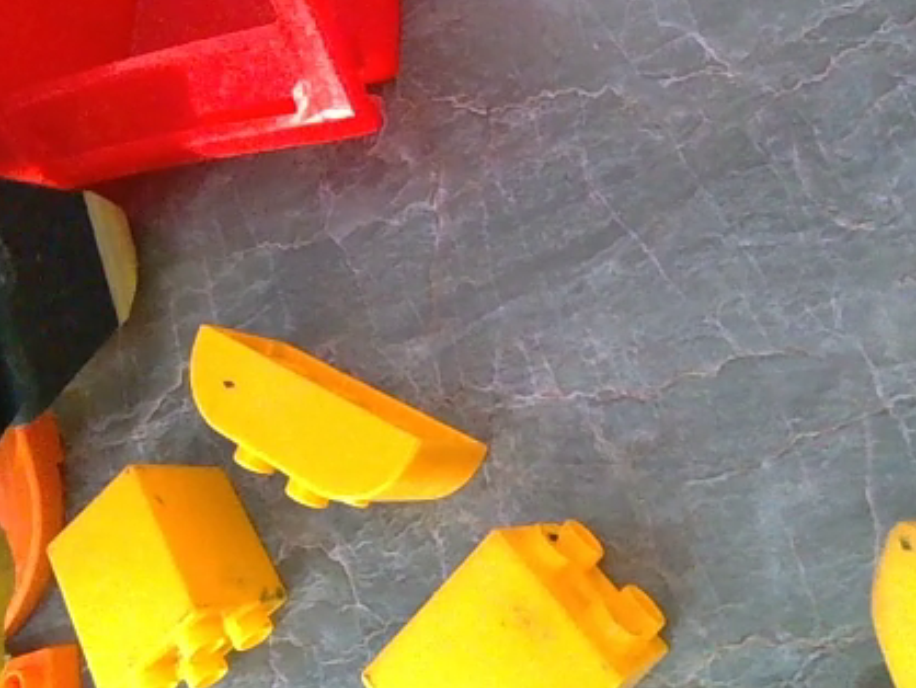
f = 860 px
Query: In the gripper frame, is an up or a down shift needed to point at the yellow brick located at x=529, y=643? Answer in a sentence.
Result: In the gripper's frame, the vertical direction toward the yellow brick located at x=529, y=643 is down.
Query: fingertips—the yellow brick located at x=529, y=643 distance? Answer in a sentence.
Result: The straight-line distance between the gripper tips and the yellow brick located at x=529, y=643 is 6.0cm.
